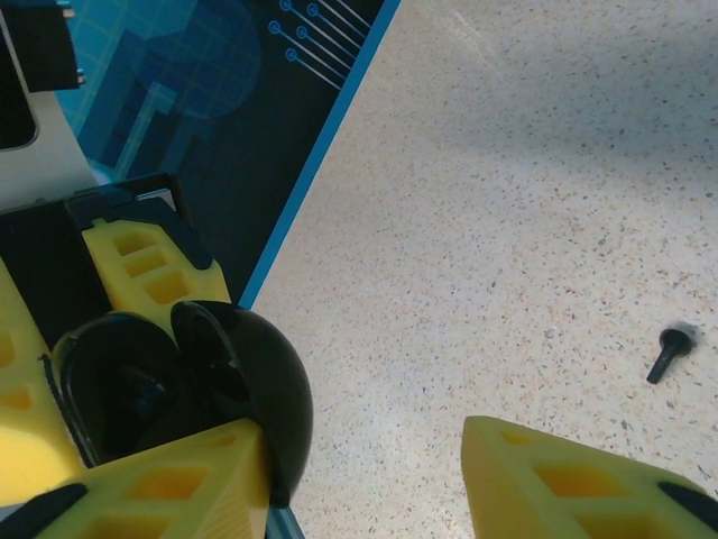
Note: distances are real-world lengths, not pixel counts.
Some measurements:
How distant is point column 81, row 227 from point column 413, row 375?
Around 0.308 metres, point to point.
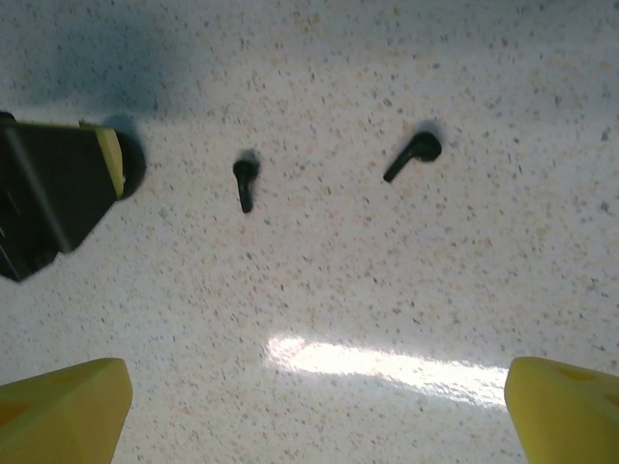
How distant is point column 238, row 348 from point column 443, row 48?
Around 0.218 metres, point to point.
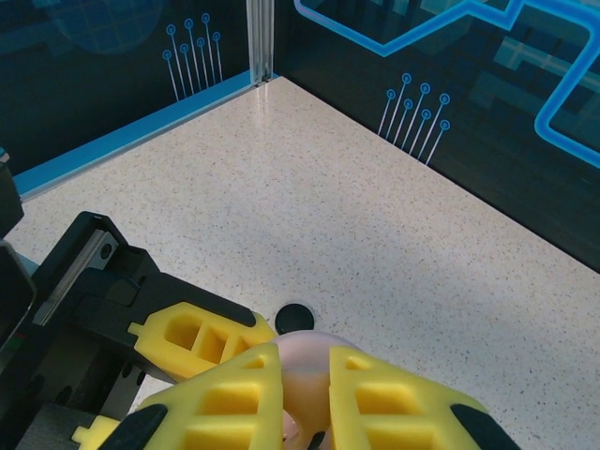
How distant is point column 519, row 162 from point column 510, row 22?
Around 0.194 metres, point to point.
